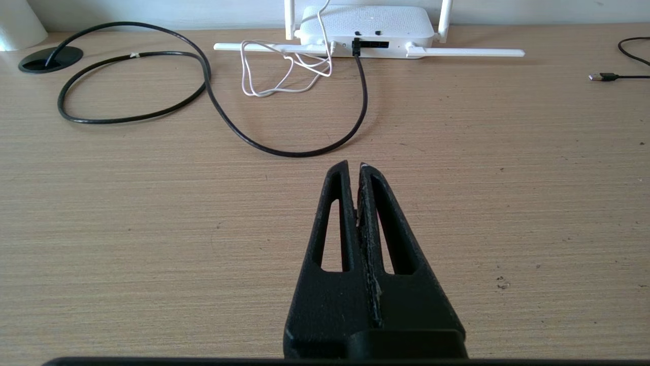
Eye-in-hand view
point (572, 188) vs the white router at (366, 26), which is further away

the white router at (366, 26)

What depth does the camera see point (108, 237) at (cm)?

30.3 centimeters

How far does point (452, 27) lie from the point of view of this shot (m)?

0.560 meters

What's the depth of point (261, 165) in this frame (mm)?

358 millimeters

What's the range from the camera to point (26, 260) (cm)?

29.0 centimeters

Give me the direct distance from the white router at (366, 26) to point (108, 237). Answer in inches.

17.4 inches

